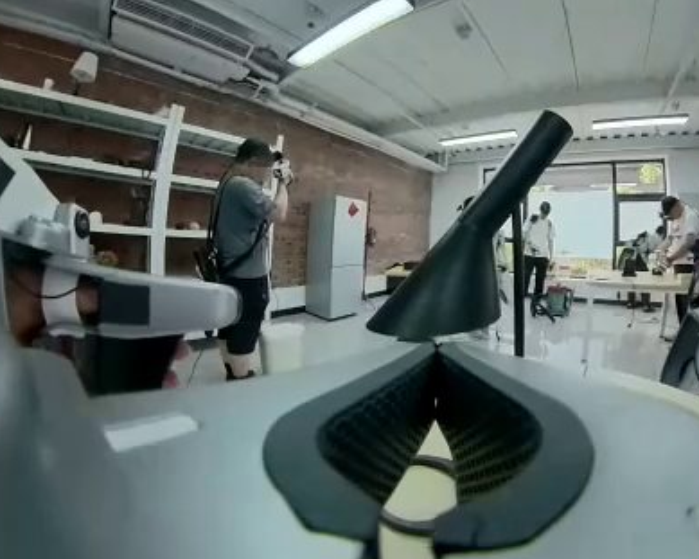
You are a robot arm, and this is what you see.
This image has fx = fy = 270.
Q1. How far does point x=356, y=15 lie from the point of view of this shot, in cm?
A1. roughly 113.0 cm

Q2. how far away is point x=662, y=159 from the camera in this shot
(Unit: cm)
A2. roughly 190.3 cm

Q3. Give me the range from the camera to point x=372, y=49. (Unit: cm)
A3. roughly 184.5 cm

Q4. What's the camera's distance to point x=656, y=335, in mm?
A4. roughly 1693 mm

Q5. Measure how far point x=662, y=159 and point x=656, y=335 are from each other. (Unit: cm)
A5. roughly 269.6 cm

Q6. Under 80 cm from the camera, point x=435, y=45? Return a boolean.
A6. false

